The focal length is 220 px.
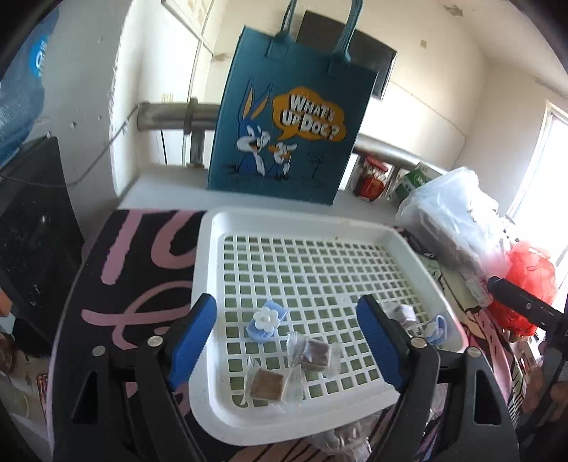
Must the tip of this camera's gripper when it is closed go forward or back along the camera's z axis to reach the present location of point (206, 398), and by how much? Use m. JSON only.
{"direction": "back", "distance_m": 0.023}

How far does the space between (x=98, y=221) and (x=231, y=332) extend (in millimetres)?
349

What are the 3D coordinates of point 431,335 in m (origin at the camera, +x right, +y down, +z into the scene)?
(0.181, 0.120, 0.206)

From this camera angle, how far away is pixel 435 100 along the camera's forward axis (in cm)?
137.2

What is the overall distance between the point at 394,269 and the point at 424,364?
28.4 centimetres

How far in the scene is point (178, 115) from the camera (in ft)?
1.12

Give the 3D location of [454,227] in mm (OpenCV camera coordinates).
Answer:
(391, -24, 391)

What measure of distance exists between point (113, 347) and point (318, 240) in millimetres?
290

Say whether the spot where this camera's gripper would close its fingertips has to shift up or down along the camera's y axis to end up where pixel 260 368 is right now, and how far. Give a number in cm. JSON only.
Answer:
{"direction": "down", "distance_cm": 6.2}

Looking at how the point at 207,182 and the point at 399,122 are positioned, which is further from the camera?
the point at 399,122

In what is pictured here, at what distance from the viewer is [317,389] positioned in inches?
5.99

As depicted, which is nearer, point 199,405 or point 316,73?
point 199,405

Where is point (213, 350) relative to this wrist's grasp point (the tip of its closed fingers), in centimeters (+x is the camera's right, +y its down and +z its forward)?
(-5.7, 5.4, 2.0)

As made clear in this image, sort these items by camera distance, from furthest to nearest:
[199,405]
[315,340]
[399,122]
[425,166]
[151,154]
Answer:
[399,122], [425,166], [151,154], [315,340], [199,405]

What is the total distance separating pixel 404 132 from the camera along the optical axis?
5.152ft

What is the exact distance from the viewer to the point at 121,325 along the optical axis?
0.494 feet

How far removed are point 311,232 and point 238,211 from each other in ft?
0.36

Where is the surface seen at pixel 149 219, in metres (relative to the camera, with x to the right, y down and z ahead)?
(-0.190, -0.026, 0.262)

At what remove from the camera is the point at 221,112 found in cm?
29.4

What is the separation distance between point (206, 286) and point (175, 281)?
5.8cm

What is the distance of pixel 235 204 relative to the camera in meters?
0.36

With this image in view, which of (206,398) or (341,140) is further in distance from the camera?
(341,140)

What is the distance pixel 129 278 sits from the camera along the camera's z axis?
0.19 m

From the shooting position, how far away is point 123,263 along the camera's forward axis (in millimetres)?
201

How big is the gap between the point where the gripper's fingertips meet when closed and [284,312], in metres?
0.07

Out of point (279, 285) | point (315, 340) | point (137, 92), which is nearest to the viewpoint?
point (315, 340)

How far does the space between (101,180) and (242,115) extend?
271 mm
